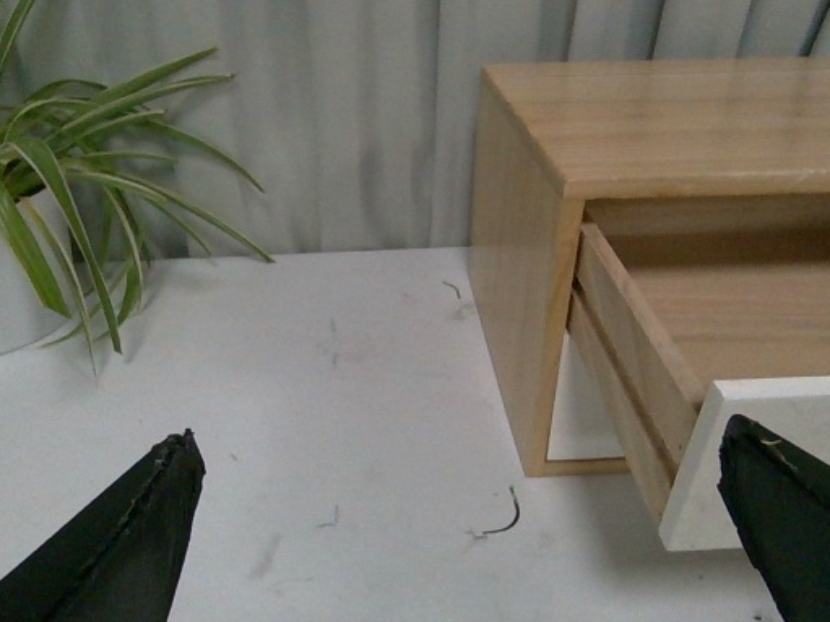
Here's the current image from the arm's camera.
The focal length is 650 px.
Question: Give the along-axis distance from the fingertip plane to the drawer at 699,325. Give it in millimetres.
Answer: 223mm

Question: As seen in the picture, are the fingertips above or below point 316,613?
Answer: above

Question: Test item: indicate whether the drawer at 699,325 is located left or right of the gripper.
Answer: right

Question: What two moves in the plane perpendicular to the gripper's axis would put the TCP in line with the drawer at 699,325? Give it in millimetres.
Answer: right: 167mm, then down: 130mm

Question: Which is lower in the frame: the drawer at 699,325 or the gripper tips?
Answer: the gripper tips

